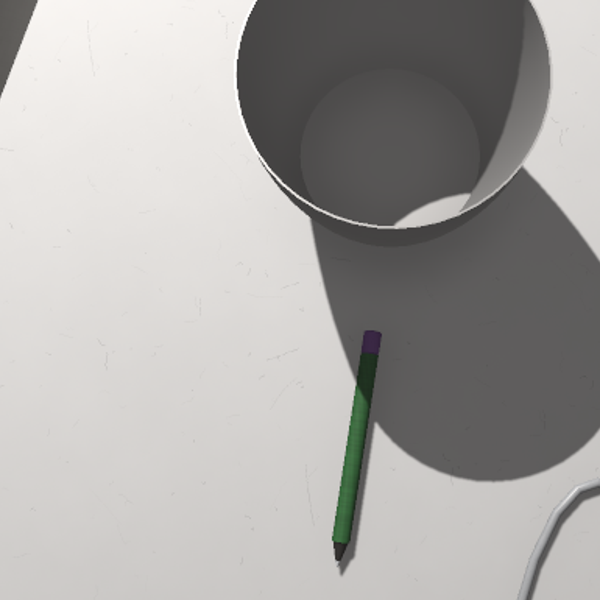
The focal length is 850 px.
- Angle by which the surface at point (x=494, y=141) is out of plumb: 15°
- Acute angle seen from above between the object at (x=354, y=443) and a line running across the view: 81°
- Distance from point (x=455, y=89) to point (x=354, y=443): 22.7cm
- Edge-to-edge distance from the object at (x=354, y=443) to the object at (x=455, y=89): 5.1cm
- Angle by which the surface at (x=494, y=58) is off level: 79°
